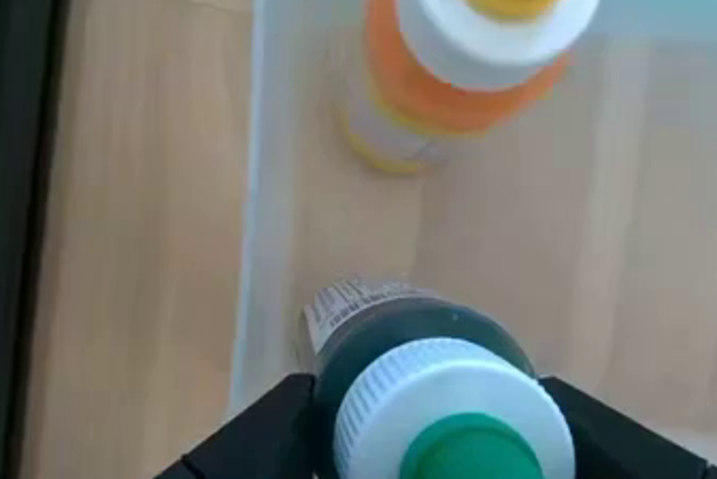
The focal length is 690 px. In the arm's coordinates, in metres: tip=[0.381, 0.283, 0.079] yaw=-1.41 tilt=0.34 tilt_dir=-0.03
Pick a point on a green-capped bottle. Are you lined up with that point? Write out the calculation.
Green-capped bottle: at (443, 443)
Where the gripper would land: (419, 405)
Gap right in the image: about -0.003 m
Gap up in the image: about 0.002 m
Image right, in the arm's axes = (cos(yaw), sin(yaw)) = (cos(-1.41), sin(-1.41)) = (0.160, -0.987)
Image up, in the arm's axes = (-sin(yaw), cos(yaw)) = (0.987, 0.160)
Move = gap right * image right + gap up * image up = -0.003 * (0.160, -0.987) + 0.002 * (0.987, 0.160) = (0.001, 0.003) m
New position = tip + move = (0.381, 0.283) + (0.001, 0.003) = (0.382, 0.286) m
Length of the move = sqrt(0.001^2 + 0.003^2) = 0.003 m
Lined up (within 0.02 m)? 0.003 < 0.02, so yes
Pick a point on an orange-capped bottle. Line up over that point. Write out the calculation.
Orange-capped bottle: at (477, 13)
Where the gripper would land: (419, 405)
Gap right in the image: about 0.005 m
Gap up in the image: about 0.055 m
Image right, in the arm's axes = (cos(yaw), sin(yaw)) = (cos(-1.41), sin(-1.41)) = (0.160, -0.987)
Image up, in the arm's axes = (-sin(yaw), cos(yaw)) = (0.987, 0.160)
Move = gap right * image right + gap up * image up = 0.005 * (0.160, -0.987) + 0.055 * (0.987, 0.160) = (0.055, 0.004) m
New position = tip + move = (0.381, 0.283) + (0.055, 0.004) = (0.436, 0.287) m
Length of the move = sqrt(0.055^2 + 0.004^2) = 0.055 m
Lined up before the move (within 0.02 m)? 0.055 >= 0.02, so no
